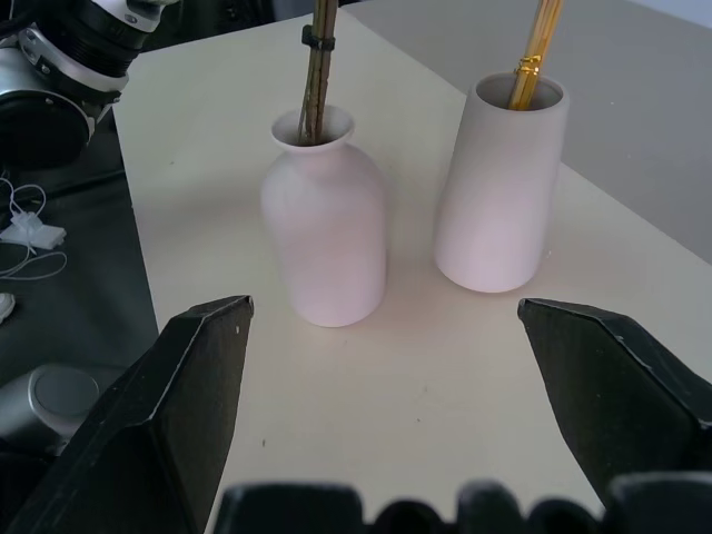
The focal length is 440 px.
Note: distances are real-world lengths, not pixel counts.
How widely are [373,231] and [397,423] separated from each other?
11.5cm

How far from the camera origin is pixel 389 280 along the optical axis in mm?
336

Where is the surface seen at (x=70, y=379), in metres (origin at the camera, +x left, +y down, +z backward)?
(0.259, 0.105, -0.403)

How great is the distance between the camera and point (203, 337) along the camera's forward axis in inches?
2.86

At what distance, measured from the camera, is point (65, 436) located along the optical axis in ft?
1.23

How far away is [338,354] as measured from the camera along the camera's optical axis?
29.7 cm

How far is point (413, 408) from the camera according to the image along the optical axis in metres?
0.27

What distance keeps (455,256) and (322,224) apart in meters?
0.11

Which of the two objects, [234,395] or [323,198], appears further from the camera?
[323,198]

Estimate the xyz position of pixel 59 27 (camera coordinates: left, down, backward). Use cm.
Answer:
(18.0, -14.8, -26.9)

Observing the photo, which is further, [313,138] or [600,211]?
[600,211]

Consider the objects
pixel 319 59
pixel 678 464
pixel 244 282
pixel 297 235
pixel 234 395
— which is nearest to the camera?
pixel 678 464

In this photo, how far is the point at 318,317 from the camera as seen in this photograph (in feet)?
1.00

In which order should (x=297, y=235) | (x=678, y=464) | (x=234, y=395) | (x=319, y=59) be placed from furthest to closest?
(x=297, y=235) > (x=319, y=59) > (x=234, y=395) > (x=678, y=464)

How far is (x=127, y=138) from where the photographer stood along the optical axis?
1.641 ft

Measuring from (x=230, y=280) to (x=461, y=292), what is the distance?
6.96 inches

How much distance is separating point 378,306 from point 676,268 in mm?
235

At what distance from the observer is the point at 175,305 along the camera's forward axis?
330 millimetres

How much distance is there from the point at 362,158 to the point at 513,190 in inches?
3.67

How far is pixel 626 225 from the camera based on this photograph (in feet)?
1.21

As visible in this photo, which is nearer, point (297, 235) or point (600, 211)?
point (297, 235)

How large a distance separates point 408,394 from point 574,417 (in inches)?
7.92

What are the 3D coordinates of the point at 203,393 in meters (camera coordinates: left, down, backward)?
(0.024, 0.021, -0.071)
